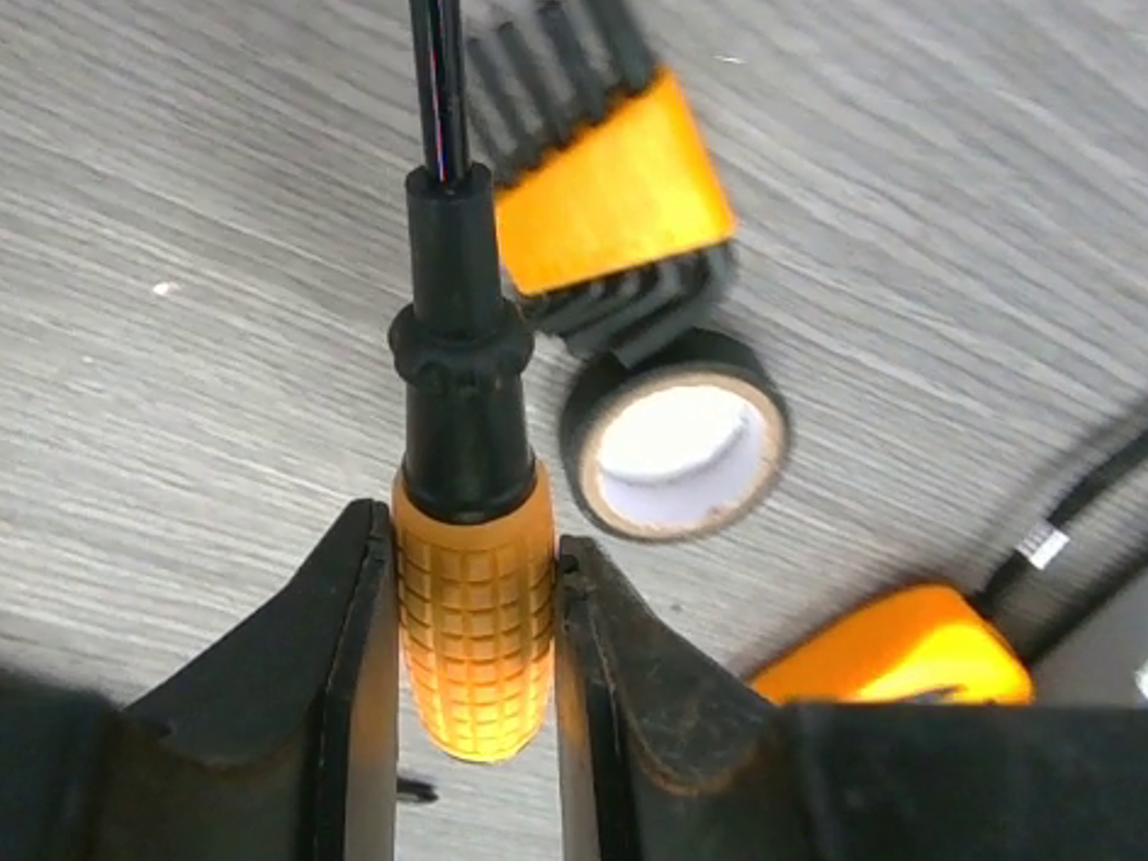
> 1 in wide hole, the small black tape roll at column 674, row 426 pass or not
No.
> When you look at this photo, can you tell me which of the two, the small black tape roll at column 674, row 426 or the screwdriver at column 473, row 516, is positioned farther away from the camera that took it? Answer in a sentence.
Comparing the small black tape roll at column 674, row 426 with the screwdriver at column 473, row 516, the object at greater depth is the small black tape roll.
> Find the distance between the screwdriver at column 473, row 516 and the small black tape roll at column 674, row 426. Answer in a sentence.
The direct distance between the screwdriver at column 473, row 516 and the small black tape roll at column 674, row 426 works out to 2.8 in.
